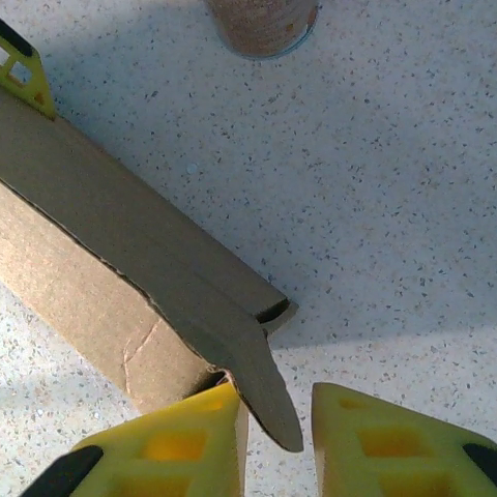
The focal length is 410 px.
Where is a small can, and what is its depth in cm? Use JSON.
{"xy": [257, 28], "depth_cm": 24.7}
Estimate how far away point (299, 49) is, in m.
0.276
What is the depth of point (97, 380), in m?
0.266
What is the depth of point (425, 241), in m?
0.247
